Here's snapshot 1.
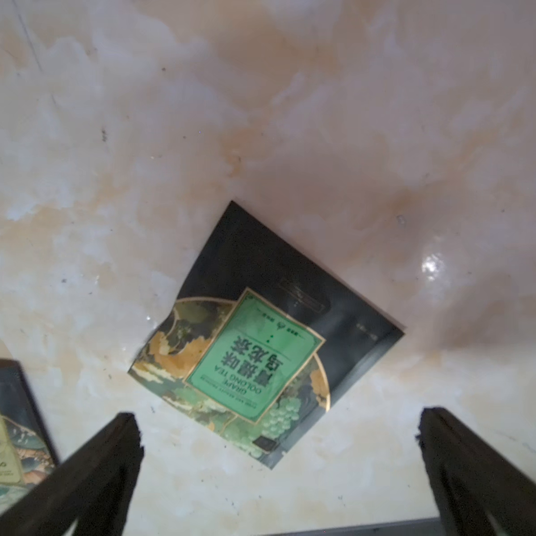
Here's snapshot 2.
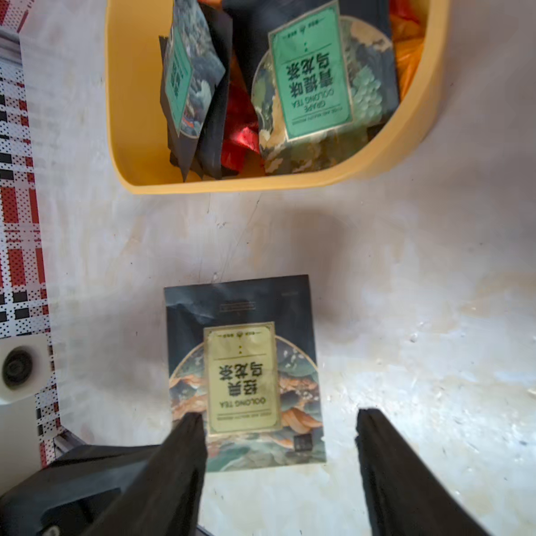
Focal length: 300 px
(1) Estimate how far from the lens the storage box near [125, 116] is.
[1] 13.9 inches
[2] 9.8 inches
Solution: 2
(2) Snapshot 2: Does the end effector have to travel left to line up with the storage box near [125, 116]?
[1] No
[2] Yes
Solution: 2
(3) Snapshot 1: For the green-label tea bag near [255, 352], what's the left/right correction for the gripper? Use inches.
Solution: 0.4 inches left
